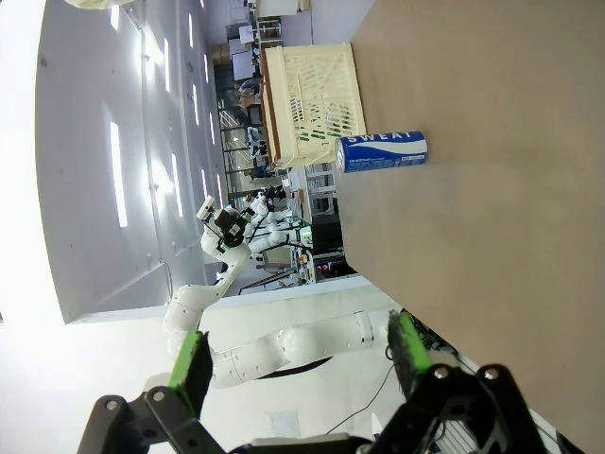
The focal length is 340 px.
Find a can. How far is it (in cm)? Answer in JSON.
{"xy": [371, 151], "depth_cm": 45.7}
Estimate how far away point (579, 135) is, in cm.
19.8
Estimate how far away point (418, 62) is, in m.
0.44
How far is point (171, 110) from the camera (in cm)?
481.1
